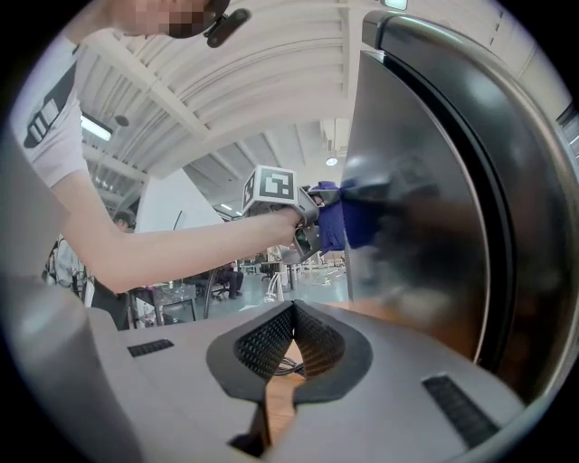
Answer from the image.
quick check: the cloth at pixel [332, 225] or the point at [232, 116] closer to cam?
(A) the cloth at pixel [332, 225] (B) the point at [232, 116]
(A) the cloth at pixel [332, 225]
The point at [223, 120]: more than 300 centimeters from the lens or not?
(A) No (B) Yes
(A) No
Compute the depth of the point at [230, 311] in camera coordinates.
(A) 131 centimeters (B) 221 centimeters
(B) 221 centimeters
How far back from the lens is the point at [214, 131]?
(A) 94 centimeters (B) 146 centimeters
(B) 146 centimeters
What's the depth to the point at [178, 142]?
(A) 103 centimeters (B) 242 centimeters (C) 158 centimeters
(C) 158 centimeters
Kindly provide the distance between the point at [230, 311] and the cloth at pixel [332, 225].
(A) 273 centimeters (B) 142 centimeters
(A) 273 centimeters
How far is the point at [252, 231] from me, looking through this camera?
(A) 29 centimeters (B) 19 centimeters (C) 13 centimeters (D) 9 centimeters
(B) 19 centimeters
